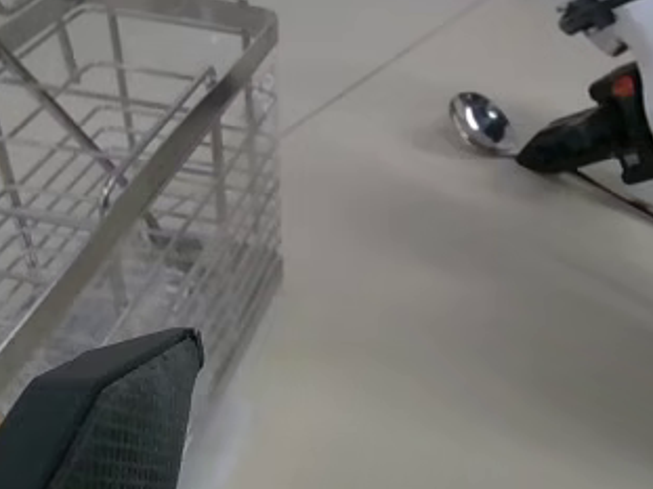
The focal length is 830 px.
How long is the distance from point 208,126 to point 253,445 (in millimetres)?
127

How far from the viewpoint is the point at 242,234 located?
33.6 centimetres

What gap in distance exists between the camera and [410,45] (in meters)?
0.629

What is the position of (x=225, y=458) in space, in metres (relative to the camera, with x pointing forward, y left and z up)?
(0.316, 0.037, -0.081)

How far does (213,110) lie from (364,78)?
0.319 meters

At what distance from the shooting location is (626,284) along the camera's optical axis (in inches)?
15.70

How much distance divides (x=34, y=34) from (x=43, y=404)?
0.266 meters

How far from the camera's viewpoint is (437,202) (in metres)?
0.452

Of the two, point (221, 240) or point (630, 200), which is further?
point (630, 200)

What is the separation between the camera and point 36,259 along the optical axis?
37.1cm

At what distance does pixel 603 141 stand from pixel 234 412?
0.777ft

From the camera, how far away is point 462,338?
37.0 cm

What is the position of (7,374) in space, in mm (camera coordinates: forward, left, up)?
(181, 66, -28)

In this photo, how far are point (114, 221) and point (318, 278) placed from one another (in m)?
0.194

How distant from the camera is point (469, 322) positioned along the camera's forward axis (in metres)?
0.378

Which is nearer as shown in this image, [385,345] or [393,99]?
[385,345]

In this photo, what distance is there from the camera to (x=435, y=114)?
532mm

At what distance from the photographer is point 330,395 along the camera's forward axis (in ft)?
1.124

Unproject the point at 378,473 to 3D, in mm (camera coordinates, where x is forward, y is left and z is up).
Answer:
(310, -20, -86)

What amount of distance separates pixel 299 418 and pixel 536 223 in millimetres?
182
